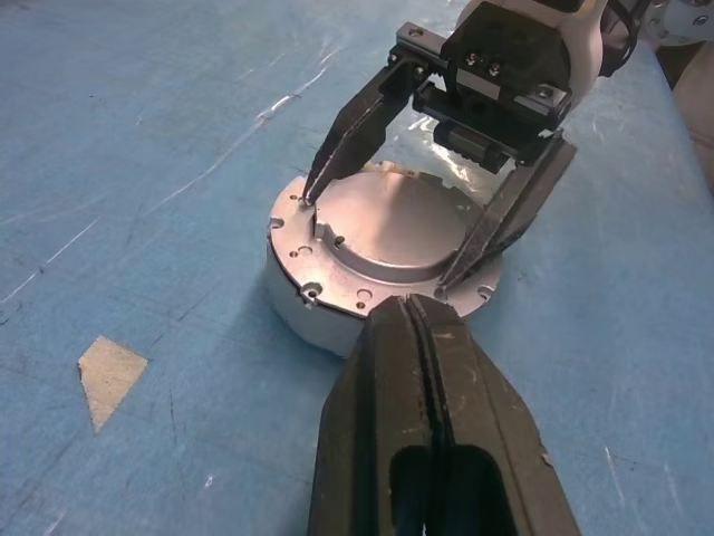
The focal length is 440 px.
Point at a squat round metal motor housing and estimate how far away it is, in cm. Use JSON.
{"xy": [383, 233], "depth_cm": 15.9}
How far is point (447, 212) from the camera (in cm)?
16.8
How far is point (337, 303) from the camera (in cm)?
14.6
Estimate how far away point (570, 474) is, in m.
0.155
